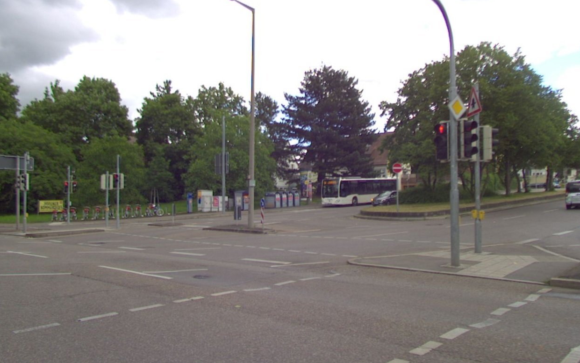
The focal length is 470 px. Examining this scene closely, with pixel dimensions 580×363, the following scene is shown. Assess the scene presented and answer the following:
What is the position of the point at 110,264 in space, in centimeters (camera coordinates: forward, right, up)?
(1040, -405, -182)

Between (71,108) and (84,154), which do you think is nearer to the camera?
(84,154)

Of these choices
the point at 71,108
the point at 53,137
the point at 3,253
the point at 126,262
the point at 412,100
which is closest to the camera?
the point at 126,262

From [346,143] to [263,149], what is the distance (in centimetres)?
1588

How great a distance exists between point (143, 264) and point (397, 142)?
3126 cm

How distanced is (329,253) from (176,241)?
6831 millimetres

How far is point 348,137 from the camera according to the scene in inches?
2409

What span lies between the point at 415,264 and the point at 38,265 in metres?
8.25

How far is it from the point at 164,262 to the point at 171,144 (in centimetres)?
4831

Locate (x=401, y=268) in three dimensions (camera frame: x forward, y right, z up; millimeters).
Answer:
(9404, 2247, -1697)

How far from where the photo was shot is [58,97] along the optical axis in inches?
2104

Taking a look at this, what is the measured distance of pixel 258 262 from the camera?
10800 mm

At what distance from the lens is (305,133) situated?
59607 mm

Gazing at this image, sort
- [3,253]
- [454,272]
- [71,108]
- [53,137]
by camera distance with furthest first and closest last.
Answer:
[71,108]
[53,137]
[3,253]
[454,272]

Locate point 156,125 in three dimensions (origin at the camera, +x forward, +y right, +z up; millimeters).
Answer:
(60221, -17269, 7023)

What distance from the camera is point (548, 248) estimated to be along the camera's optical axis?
11.7 metres

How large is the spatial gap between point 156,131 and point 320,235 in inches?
1859

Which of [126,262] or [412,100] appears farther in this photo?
[412,100]

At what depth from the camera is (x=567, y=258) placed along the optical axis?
992 centimetres

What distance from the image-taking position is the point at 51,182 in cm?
4527

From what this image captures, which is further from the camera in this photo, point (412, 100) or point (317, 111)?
point (317, 111)

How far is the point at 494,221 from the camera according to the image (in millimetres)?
20749

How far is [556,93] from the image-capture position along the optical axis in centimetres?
3372
